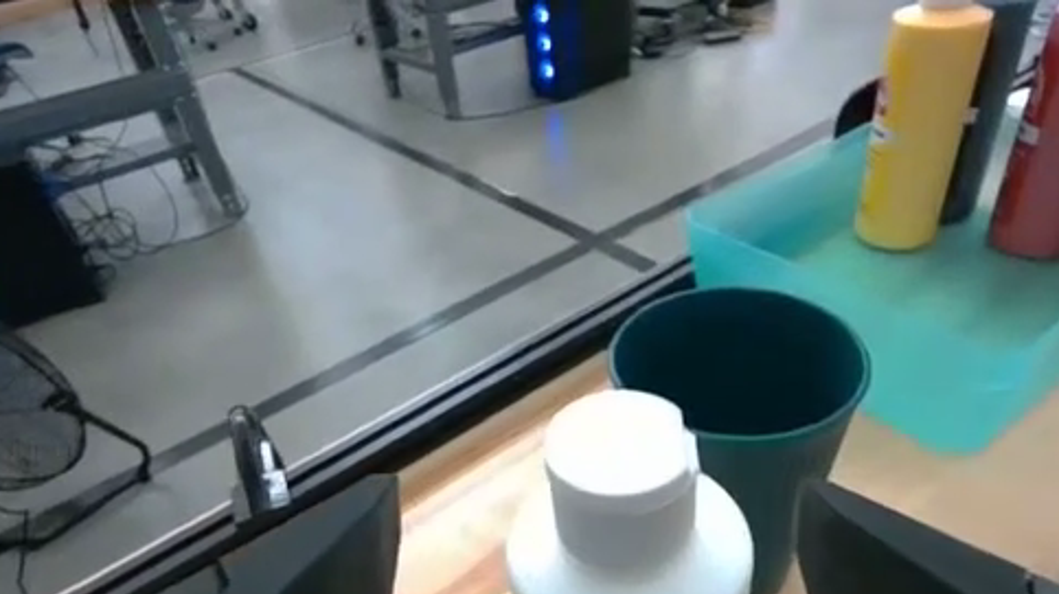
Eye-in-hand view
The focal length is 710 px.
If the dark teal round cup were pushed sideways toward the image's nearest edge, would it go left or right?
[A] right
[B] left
[A] right

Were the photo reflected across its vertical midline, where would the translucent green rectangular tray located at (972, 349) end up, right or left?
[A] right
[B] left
[B] left

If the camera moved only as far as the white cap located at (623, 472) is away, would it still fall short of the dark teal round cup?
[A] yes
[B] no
[A] yes

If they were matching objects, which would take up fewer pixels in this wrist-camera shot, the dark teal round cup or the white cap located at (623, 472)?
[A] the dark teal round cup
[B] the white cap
[A] the dark teal round cup

